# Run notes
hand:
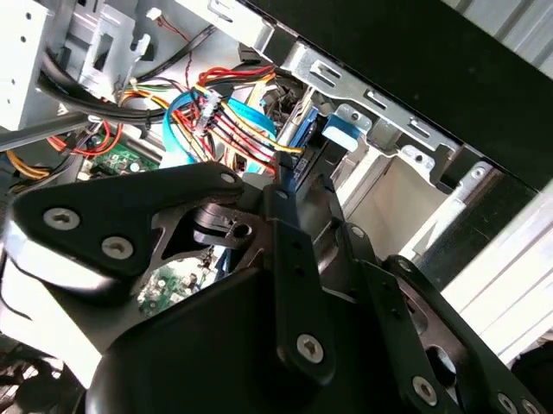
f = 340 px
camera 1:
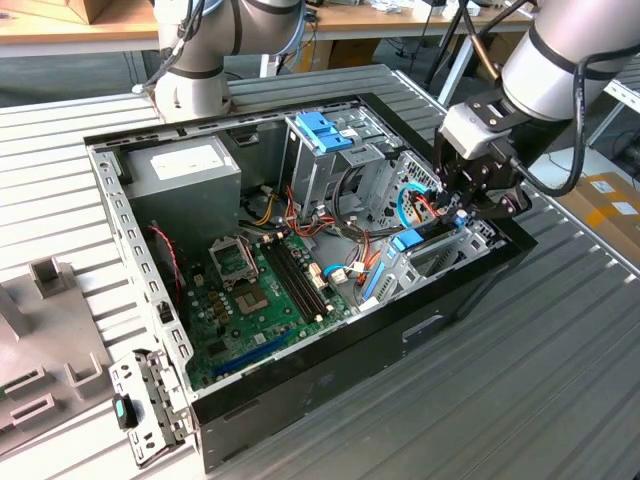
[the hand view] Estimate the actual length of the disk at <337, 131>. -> 16 millimetres
